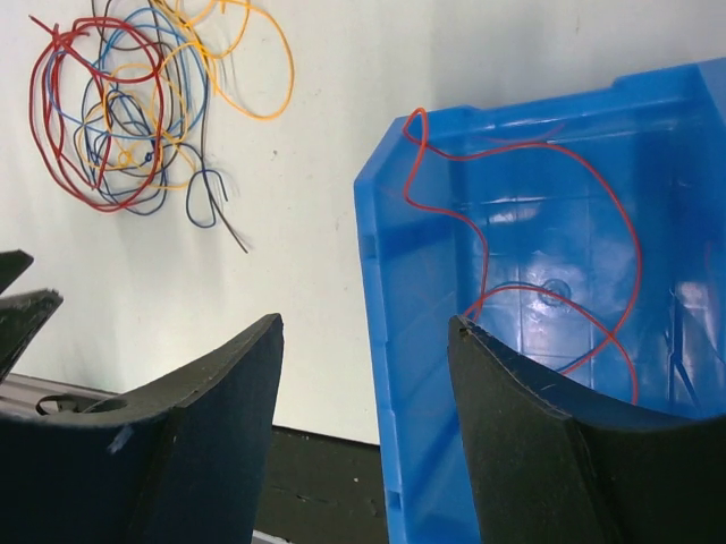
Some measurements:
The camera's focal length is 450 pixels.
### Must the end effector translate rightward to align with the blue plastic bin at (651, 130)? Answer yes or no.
Yes

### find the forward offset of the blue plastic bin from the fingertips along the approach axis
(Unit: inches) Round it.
5 in

